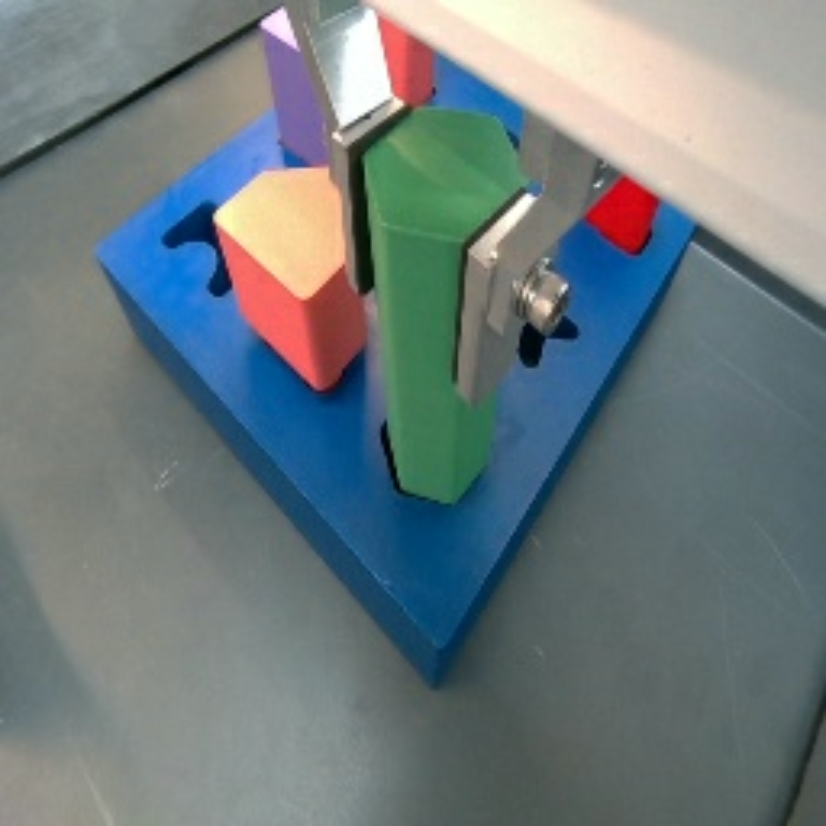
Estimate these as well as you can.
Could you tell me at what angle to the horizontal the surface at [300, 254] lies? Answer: 1°
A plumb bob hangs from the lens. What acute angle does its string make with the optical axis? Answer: 33°
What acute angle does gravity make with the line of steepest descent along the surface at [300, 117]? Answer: 0°
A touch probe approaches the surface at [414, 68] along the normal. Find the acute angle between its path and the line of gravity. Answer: 87°
